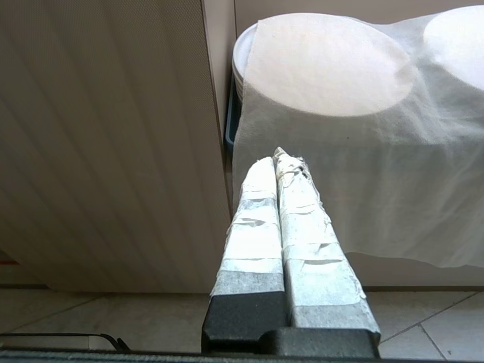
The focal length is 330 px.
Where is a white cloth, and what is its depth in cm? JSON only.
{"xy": [378, 176], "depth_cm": 39.6}
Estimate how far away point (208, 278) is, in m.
0.619
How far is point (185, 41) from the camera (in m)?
0.263
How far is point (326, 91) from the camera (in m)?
0.376
